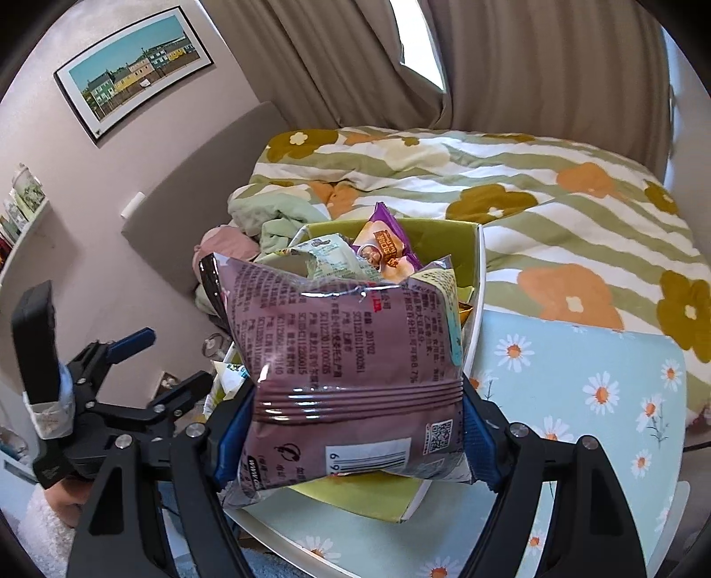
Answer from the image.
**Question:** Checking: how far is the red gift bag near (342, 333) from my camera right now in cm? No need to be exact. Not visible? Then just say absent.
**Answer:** absent

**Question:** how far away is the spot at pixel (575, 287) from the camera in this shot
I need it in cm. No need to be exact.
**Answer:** Approx. 47 cm

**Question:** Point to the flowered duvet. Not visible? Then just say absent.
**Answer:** (555, 187)

